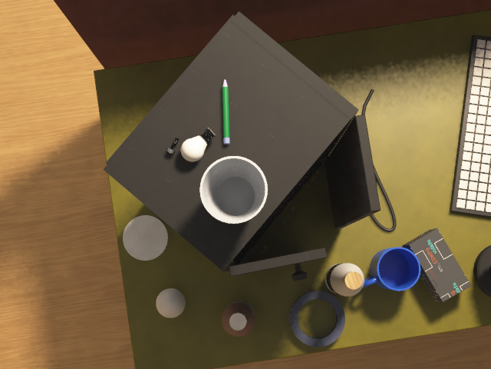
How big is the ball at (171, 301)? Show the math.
Real size: about 5.5 cm
Edges: (157, 309), (183, 296)
Apparent size = sqrt((183 - 157)^2 + (309 - 296)^2) = 29 px
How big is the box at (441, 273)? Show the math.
Real size: about 12.7 cm
Edges: (419, 236), (454, 295)
Apparent size = sqrt((454 - 419)^2 + (295 - 236)^2) = 69 px
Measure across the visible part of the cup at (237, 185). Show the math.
Real size: about 8.5 cm
Edges: (210, 213), (257, 165)
Apparent size = sqrt((257 - 210)^2 + (213 - 165)^2) = 67 px
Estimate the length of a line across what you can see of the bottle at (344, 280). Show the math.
Real size: about 5.7 cm
Edges: (344, 263), (344, 295)
Apparent size = 295 - 263 = 32 px
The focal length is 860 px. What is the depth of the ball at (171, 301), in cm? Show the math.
Distance from the camera = focal length * real size / apparent size = 860 * 5.5 / 29 = 163.1 cm
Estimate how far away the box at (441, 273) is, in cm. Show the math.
Distance from the camera = focal length * real size / apparent size = 860 * 12.7 / 69 = 158.3 cm
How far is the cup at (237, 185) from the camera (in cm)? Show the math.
Distance from the camera = focal length * real size / apparent size = 860 * 8.5 / 67 = 109.1 cm
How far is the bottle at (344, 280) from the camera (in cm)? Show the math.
Distance from the camera = focal length * real size / apparent size = 860 * 5.7 / 32 = 153.2 cm
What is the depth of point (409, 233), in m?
1.698
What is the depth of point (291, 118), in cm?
119.0
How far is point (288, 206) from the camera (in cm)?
170.5
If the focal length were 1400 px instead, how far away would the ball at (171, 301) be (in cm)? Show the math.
Distance from the camera = focal length * real size / apparent size = 1400 * 5.5 / 29 = 265.5 cm
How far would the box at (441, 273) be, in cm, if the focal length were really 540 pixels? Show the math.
Distance from the camera = focal length * real size / apparent size = 540 * 12.7 / 69 = 99.4 cm
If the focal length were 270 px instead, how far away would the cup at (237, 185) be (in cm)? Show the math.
Distance from the camera = focal length * real size / apparent size = 270 * 8.5 / 67 = 34.3 cm
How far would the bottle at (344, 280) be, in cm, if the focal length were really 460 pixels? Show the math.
Distance from the camera = focal length * real size / apparent size = 460 * 5.7 / 32 = 81.9 cm
